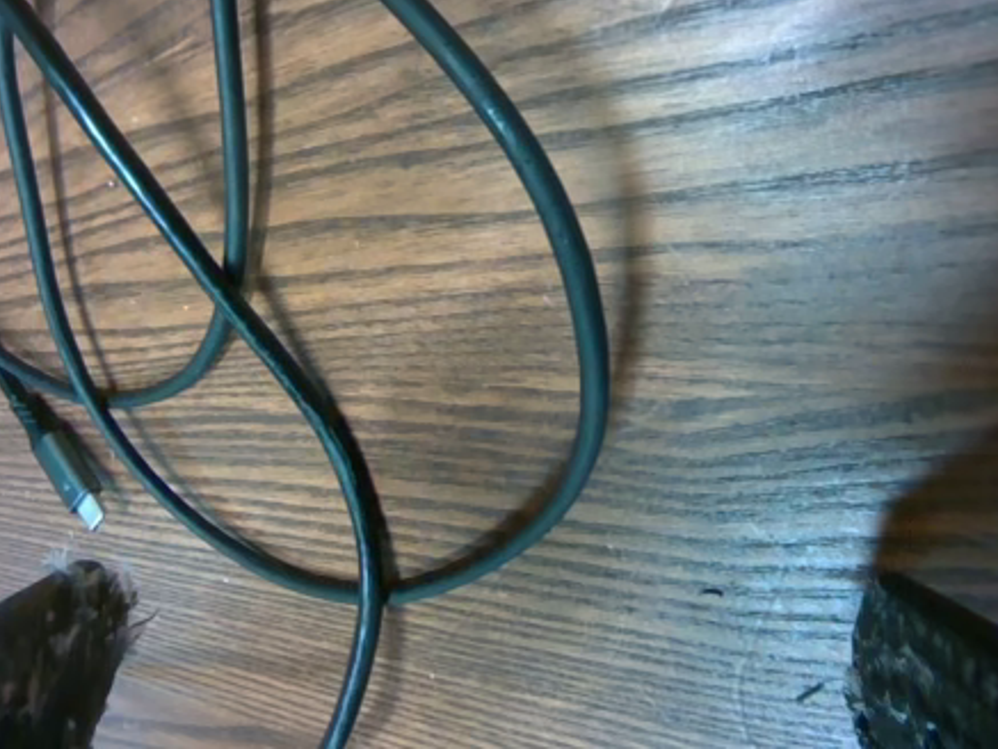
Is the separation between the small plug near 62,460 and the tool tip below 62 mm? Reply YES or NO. NO
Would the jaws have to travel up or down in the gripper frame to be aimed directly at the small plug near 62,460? down
